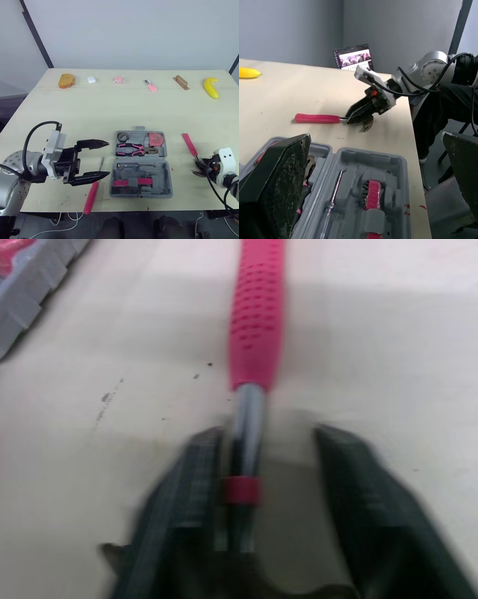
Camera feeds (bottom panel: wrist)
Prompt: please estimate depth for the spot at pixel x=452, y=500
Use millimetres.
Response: 88 mm.

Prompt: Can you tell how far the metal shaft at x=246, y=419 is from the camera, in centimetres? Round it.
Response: 10 cm.

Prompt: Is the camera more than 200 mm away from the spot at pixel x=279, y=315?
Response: No.

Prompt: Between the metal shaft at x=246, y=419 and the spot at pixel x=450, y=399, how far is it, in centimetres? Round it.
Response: 7 cm.

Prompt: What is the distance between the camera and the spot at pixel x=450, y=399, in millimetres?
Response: 101 mm.

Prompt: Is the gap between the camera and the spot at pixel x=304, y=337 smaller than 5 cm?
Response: No.

